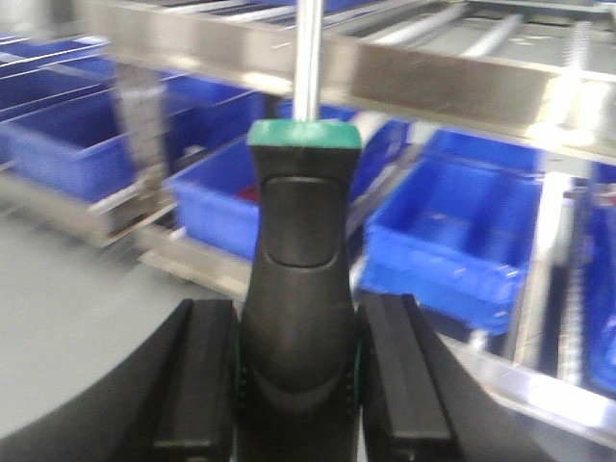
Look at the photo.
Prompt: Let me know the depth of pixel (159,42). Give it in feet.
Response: About 3.0 feet.

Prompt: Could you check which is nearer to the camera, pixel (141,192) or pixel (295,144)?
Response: Pixel (295,144), I think.

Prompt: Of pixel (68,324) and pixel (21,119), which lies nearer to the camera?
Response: It's pixel (68,324).

